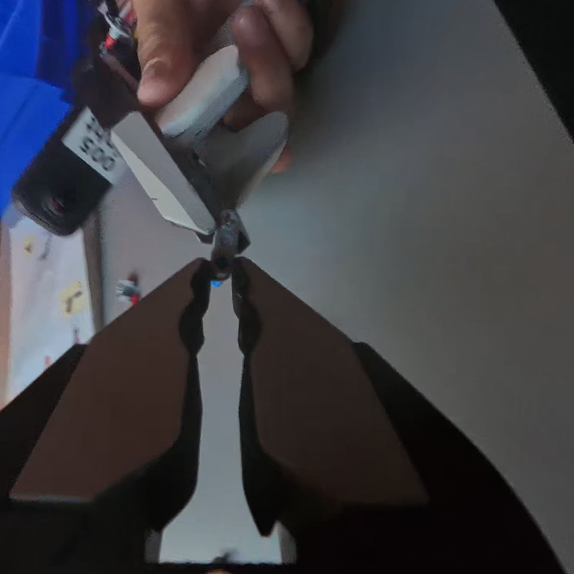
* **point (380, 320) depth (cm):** 19.4
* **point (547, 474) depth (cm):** 15.0
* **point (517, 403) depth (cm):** 15.9
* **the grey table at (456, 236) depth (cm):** 18.2
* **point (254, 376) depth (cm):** 8.6
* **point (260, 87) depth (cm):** 19.7
